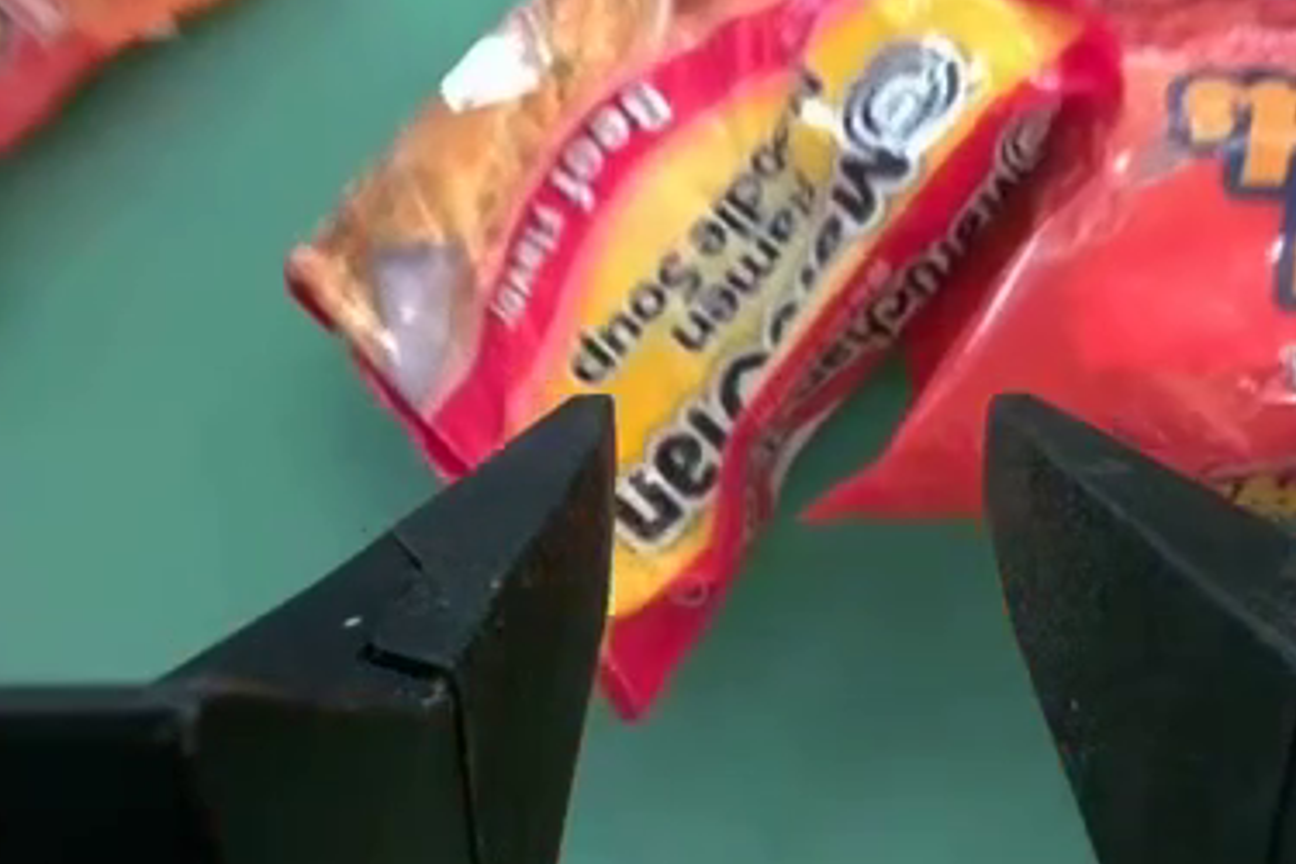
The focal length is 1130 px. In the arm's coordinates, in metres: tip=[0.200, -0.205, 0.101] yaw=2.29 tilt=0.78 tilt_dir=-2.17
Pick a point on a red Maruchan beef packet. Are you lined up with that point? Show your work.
Red Maruchan beef packet: pixel (706, 164)
Spot straight below the gripper: (921, 591)
Error right in the picture: about -0.030 m
Error up in the picture: about 0.072 m
Picture right, in the arm's axes = (cos(yaw), sin(yaw)) = (cos(2.29), sin(2.29)) = (-0.659, 0.752)
Picture up, in the arm's axes = (-sin(yaw), cos(yaw)) = (-0.752, -0.659)
Move = error right * picture right + error up * picture up = -0.030 * (-0.659, 0.752) + 0.072 * (-0.752, -0.659) = (-0.034, -0.070) m
Target = tip + move = (0.200, -0.205) + (-0.034, -0.070) = (0.166, -0.275) m
Length of the move = sqrt((-0.034)^2 + (-0.070)^2) = 0.078 m
Lined up (within 0.02 m)? 0.078 >= 0.02, so no
